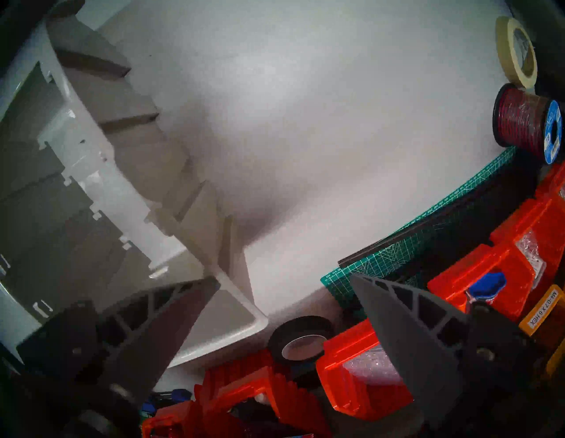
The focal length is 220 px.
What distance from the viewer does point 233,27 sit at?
0.15 metres

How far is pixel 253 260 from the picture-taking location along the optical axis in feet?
0.87

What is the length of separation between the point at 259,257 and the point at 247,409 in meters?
0.18

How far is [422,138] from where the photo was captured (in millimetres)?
227

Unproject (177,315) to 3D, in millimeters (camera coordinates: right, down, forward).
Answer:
(-42, 39, 81)

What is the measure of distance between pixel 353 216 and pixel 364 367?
175 millimetres

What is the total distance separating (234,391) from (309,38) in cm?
37.2

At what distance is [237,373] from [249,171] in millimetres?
337

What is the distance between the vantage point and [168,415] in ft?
0.78

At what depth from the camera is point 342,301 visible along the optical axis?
0.34m

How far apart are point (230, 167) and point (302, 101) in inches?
3.55

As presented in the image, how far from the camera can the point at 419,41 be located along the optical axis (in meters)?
0.17

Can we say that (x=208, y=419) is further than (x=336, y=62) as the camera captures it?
Yes

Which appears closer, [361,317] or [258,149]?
[258,149]

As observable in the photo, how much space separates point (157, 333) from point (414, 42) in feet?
0.98

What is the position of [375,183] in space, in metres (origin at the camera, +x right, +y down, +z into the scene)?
(0.110, -0.043, 0.244)

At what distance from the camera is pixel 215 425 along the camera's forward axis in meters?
0.21

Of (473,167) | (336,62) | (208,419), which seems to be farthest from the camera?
(473,167)

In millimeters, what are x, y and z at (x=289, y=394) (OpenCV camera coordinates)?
(10, 217, 242)

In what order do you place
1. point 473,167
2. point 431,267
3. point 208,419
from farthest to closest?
point 431,267
point 473,167
point 208,419

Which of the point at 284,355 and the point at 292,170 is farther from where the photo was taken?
the point at 284,355

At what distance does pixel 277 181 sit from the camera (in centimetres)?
22.0

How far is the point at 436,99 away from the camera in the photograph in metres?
0.21
